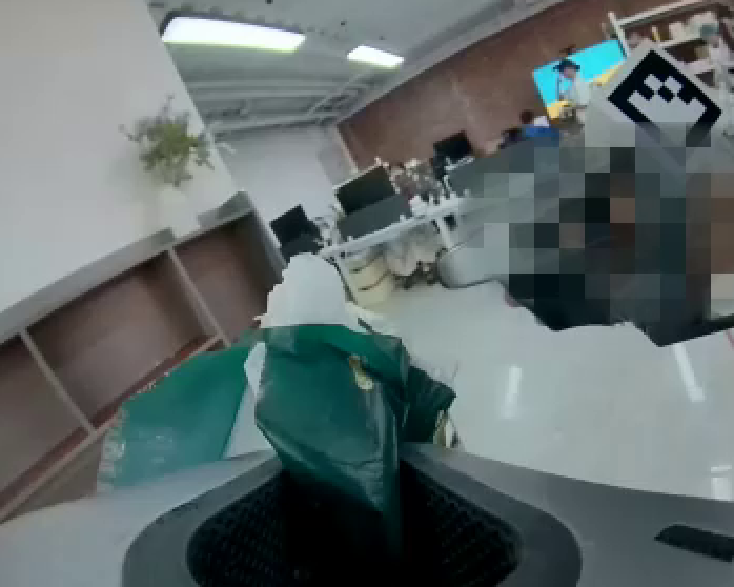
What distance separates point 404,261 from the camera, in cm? About 339.0 cm.
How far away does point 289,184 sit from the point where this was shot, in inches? 184.6 in from the camera.
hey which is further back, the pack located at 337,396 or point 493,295 It's point 493,295.
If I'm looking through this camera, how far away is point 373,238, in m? It's roughly 3.161 m from the lens.
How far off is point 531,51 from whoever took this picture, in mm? Close to 3722 mm.
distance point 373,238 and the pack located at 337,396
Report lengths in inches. Best guess: 123.2 in.
